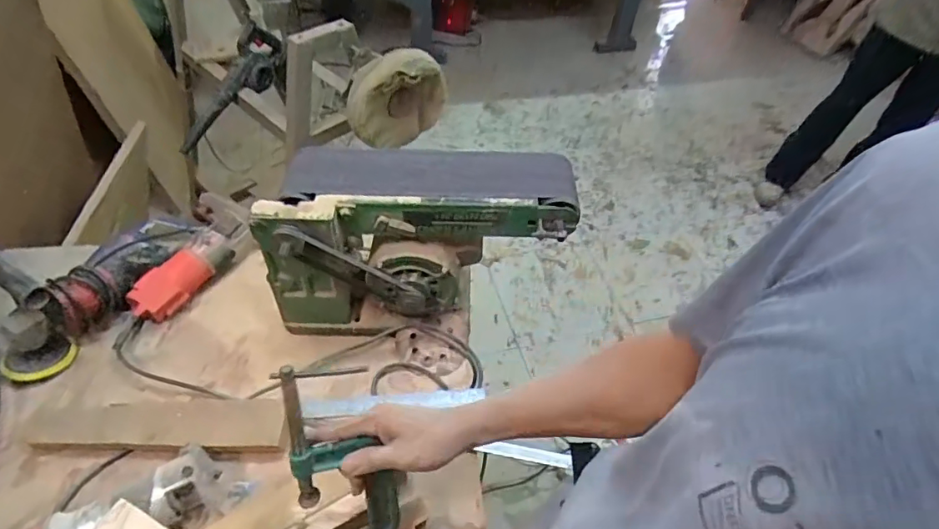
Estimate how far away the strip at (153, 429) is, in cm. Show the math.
Edge pixels: (25, 425), (285, 425)
Real span ~ 35.9 cm
Apparent span = 285 - 25 = 260 px
Focal length ~ 520 px
Distance = focal length * real span / apparent span = 520 * 35.9 / 260 = 71.8 cm
